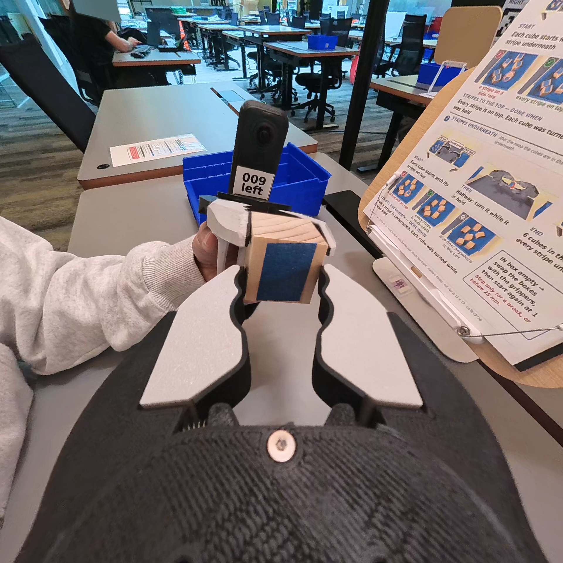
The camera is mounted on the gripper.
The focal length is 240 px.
(1) How far back from the lens is point (95, 428)? Tell me briefly.
Solution: The camera is 56 millimetres from point (95, 428).
(2) How far back from the lens is point (297, 408)? Tell me briefly.
Solution: The camera is 302 millimetres from point (297, 408).
(3) How far back from the lens is point (415, 40)? Tell me briefly.
Solution: The camera is 3266 millimetres from point (415, 40).
(4) How far back from the lens is point (135, 499)? Tell me briefly.
Solution: The camera is 43 millimetres from point (135, 499).
(5) How far back from the lens is point (247, 79)? Tell me briefly.
Solution: The camera is 4818 millimetres from point (247, 79).
(6) How far back from the lens is point (560, 435)? Tell me briefly.
Solution: The camera is 286 millimetres from point (560, 435).
(7) What distance separates point (209, 272) from the camera? Tell me briefly.
Solution: That's 258 millimetres.
